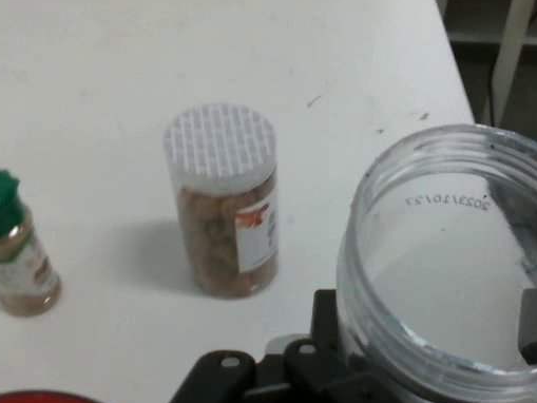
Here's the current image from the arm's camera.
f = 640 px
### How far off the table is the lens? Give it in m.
0.362 m

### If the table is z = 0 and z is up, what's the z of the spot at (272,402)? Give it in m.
0.233 m

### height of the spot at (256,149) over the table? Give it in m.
0.118 m

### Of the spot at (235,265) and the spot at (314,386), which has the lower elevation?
the spot at (235,265)

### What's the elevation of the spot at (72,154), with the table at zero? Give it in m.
0.000 m

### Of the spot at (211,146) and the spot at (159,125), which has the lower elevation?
the spot at (159,125)

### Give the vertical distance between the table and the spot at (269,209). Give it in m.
0.076 m

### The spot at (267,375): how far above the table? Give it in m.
0.231 m

